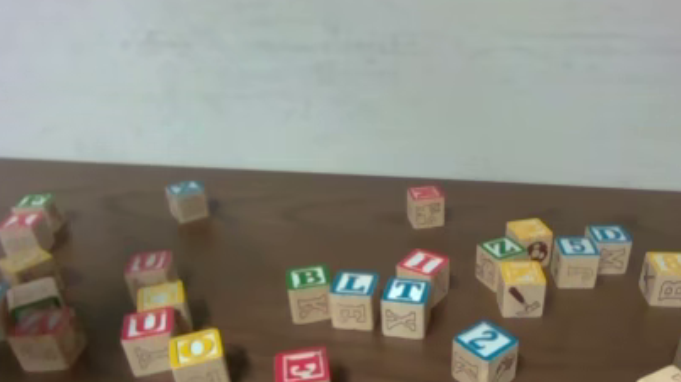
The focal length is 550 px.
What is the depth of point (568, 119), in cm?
57.2
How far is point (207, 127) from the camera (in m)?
0.64
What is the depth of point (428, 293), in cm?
37.8
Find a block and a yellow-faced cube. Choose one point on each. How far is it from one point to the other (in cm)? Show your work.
Block: at (303, 367), depth ≈ 31.3 cm
Yellow-faced cube: at (666, 278), depth ≈ 40.2 cm
Gap across the image ≈ 25.3 cm
Depth gap = 40.2 - 31.3 = 8.9 cm
Distance = √(gap across the image² + depth gap²) = √(25.3² + 8.9²) = 26.8 cm
